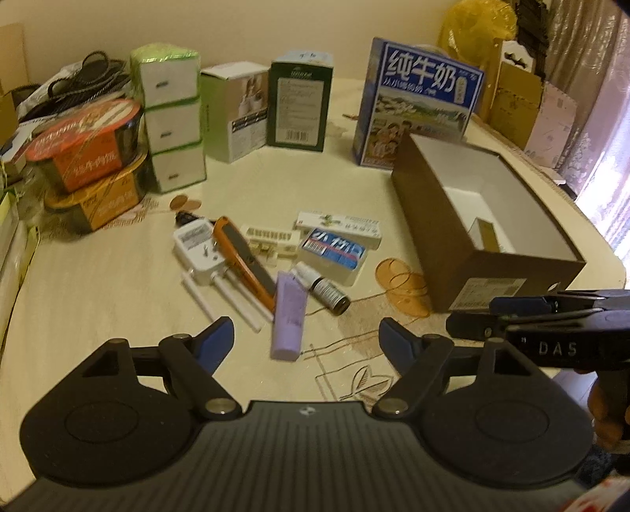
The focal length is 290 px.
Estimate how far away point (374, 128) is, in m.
0.55
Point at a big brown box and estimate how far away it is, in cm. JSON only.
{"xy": [539, 260], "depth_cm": 28.5}
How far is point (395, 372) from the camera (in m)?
0.30
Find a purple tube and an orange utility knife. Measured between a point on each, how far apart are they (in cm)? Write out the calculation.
Purple tube: pixel (291, 295), depth ≈ 33.9 cm
Orange utility knife: pixel (232, 246), depth ≈ 34.6 cm
Offset in the image plane ≈ 9.2 cm
Depth offset = 34.6 − 33.9 = 0.7 cm
Total distance = √(offset in the image plane² + depth offset²) = √(9.2² + 0.7²) = 9.2 cm
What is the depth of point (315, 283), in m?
0.36
